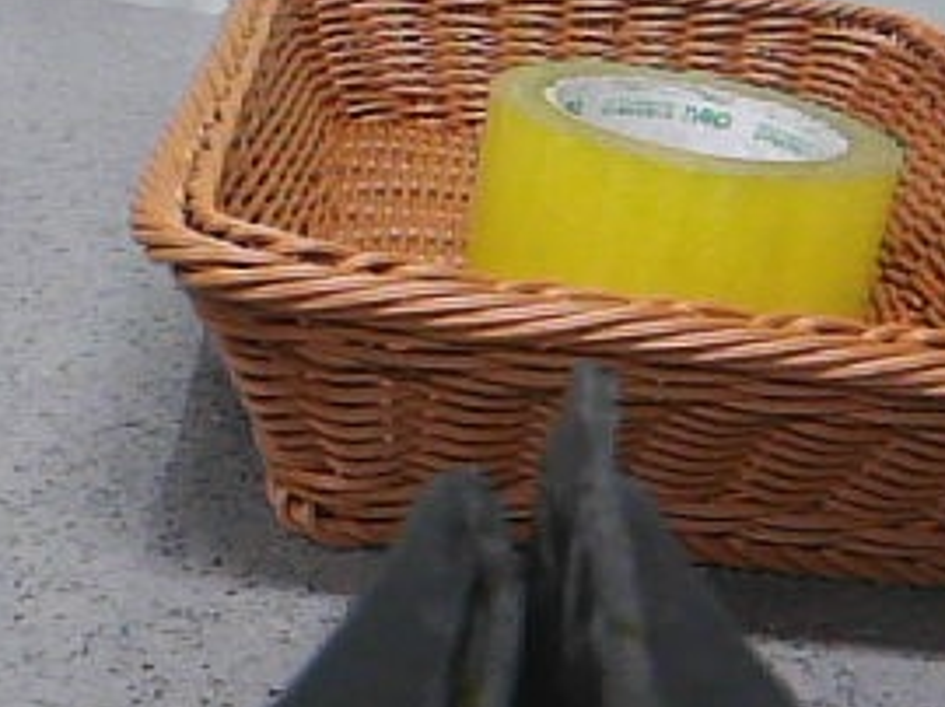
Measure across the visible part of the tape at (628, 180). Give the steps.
True size ≈ 10.4 cm
Edge pixels: (481, 160), (887, 213)
Size in pixels = √((887 - 481)² + (213 - 160)²) = 409 px
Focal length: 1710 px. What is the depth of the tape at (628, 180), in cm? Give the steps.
Depth = focal length · true size / size in pixels = 1710 · 10.4 / 409 = 43.5 cm
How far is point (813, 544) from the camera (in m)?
0.35
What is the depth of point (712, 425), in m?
0.32
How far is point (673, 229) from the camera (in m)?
0.41
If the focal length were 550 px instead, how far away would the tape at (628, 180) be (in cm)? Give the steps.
Depth = focal length · true size / size in pixels = 550 · 10.4 / 409 = 14.0 cm
